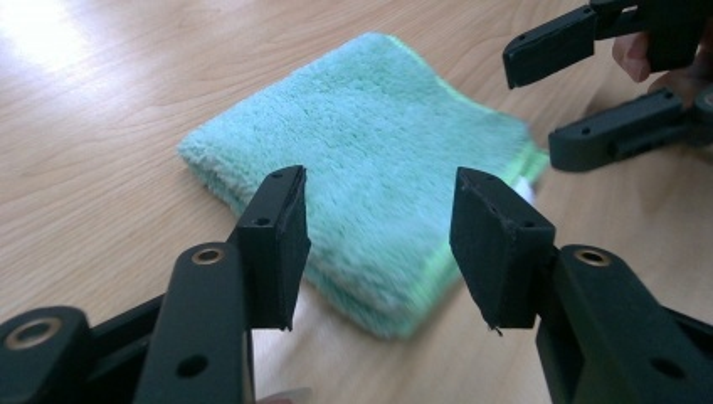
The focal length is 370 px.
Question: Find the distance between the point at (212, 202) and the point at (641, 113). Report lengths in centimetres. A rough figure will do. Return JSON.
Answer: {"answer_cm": 17}

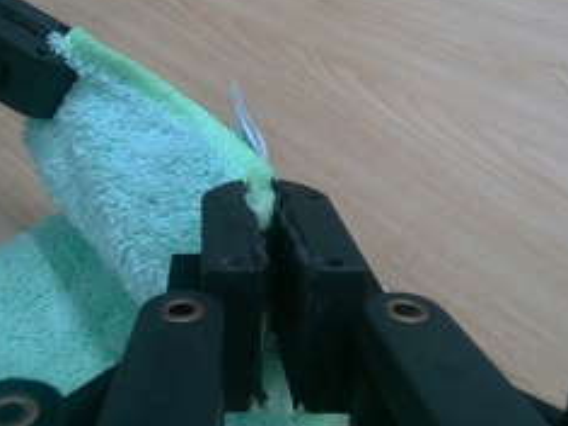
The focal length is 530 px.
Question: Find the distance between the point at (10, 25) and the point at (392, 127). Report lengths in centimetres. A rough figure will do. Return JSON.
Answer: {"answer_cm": 17}

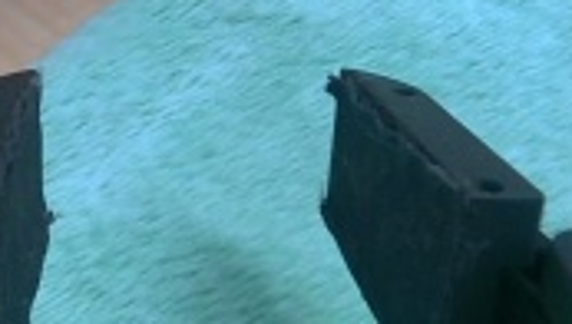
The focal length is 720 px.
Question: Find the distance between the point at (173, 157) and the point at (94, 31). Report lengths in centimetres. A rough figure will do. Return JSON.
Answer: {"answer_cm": 4}

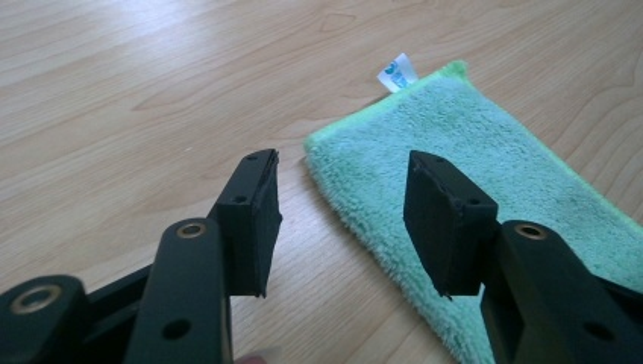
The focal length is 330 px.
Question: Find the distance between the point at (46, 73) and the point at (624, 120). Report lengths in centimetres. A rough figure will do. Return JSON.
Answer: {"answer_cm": 35}

